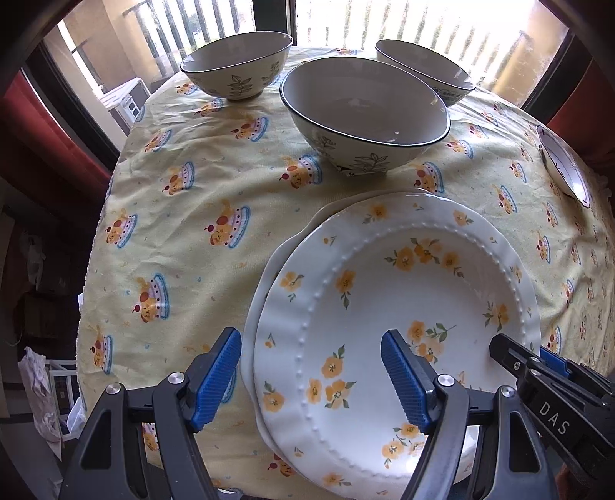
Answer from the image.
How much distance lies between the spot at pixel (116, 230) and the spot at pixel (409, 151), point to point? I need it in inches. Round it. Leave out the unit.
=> 10
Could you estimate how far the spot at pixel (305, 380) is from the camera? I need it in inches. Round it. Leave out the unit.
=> 5
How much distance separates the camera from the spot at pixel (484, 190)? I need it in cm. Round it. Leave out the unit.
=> 19
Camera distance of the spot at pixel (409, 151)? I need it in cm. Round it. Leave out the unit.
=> 12
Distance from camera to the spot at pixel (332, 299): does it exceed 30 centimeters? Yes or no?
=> no
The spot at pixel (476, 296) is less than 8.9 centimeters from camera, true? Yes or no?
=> no
